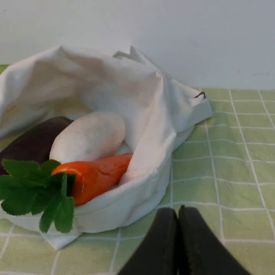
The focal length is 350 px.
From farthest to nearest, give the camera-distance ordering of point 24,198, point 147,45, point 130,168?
point 147,45, point 130,168, point 24,198

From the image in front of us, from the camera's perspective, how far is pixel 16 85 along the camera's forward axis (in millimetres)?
341

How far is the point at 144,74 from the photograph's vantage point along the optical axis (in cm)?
39.5

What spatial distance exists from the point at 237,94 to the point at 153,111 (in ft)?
0.76

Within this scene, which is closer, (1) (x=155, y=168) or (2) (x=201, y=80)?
(1) (x=155, y=168)

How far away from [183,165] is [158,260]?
0.34 m

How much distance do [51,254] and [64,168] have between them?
0.08 m

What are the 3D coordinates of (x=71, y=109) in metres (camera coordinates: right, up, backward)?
(-0.085, 0.036, -0.450)

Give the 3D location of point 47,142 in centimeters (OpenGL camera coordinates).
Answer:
(-9.3, -0.5, -36.8)

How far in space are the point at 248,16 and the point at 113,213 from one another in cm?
35.7

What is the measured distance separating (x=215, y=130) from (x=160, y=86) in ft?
0.43

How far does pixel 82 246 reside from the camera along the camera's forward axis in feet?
1.03

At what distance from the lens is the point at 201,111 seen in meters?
0.47

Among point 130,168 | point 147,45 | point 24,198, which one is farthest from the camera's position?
point 147,45

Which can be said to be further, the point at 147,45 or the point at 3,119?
the point at 147,45

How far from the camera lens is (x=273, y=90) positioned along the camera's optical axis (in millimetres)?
573

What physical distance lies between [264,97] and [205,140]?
0.17 m

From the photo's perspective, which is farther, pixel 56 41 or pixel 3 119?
pixel 56 41

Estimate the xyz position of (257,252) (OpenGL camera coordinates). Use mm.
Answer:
(109, -105, -310)

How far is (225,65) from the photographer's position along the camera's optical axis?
551mm

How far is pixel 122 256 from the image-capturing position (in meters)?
0.30

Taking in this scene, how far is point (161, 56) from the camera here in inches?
21.61

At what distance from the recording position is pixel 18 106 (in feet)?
1.24
